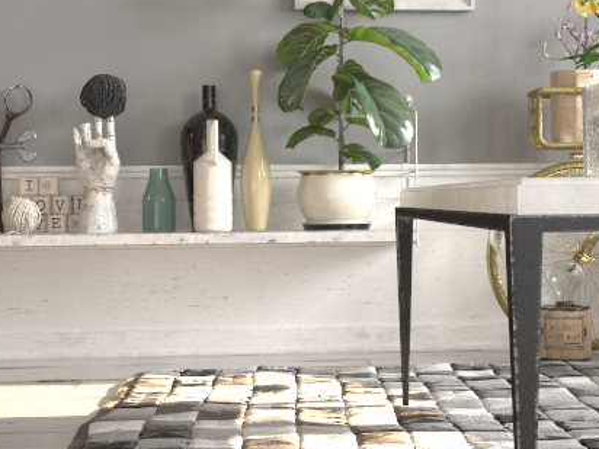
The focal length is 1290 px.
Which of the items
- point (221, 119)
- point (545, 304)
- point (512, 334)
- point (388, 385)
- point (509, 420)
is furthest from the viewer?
point (221, 119)

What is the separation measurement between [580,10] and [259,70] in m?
1.81

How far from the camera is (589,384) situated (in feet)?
10.4

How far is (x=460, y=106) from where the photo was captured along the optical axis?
4.13 metres

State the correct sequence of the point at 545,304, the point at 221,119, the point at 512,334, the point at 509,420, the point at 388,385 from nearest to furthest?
the point at 512,334 → the point at 509,420 → the point at 388,385 → the point at 545,304 → the point at 221,119

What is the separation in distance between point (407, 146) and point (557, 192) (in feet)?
8.88

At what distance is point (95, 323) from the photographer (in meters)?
4.13

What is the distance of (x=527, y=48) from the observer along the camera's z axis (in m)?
4.13

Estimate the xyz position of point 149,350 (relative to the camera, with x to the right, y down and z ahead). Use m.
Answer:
(-0.47, 0.40, 4.11)

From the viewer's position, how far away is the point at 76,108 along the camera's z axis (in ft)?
13.5

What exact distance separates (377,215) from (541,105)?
64 cm

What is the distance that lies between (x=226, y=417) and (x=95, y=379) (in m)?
0.89

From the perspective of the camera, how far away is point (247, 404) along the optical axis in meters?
3.00

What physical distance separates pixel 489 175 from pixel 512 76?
13.1 inches

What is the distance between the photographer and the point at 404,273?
285 cm

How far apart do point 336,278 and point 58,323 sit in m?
0.88

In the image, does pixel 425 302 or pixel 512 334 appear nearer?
pixel 512 334

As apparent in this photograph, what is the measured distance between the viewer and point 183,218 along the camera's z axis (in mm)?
4125

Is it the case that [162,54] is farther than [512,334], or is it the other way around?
[162,54]

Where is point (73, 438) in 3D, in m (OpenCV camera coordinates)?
(-0.46, 0.44, 2.71)

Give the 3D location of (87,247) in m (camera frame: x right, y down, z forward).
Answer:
(-0.66, 0.07, 4.12)

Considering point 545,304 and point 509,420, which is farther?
point 545,304

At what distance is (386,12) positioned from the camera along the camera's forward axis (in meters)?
4.06
